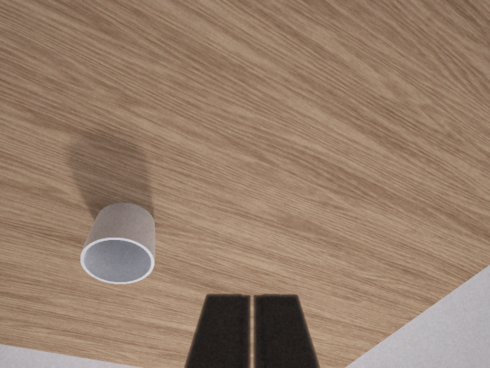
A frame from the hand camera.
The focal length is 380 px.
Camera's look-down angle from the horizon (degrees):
51
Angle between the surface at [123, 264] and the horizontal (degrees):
86
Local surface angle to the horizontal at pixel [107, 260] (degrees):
86
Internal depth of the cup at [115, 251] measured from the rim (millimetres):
44
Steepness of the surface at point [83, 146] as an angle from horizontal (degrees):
0
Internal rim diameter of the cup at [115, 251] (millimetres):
56
